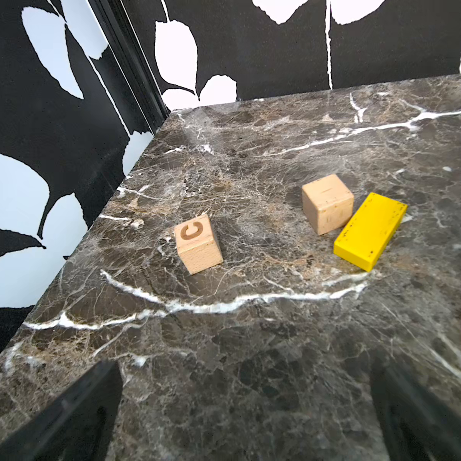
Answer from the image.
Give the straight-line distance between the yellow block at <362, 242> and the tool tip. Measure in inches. 5.0 inches
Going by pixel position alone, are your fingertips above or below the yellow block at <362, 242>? below
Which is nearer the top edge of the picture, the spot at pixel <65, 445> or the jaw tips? the jaw tips
